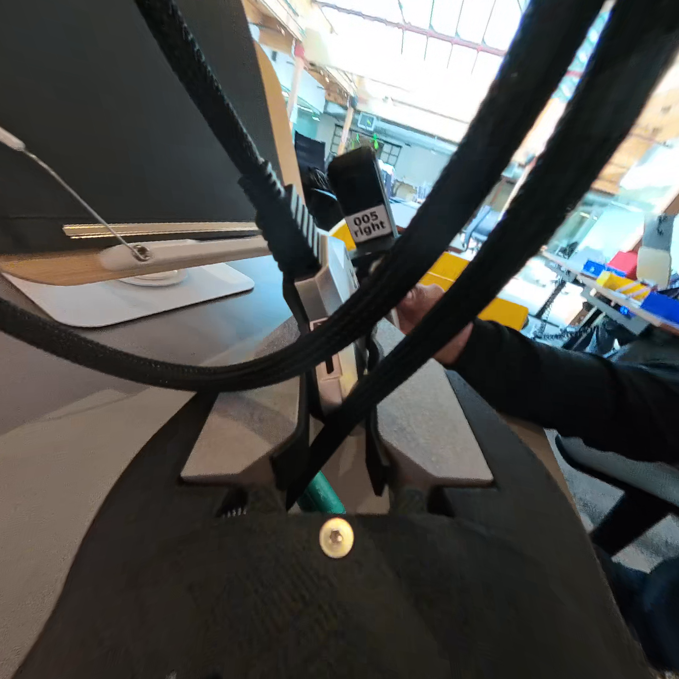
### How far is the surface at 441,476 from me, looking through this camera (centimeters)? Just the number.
6.3

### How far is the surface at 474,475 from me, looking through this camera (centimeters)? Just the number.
6.4

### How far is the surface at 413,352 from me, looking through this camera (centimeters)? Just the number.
6.1

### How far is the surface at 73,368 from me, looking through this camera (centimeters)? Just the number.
21.5

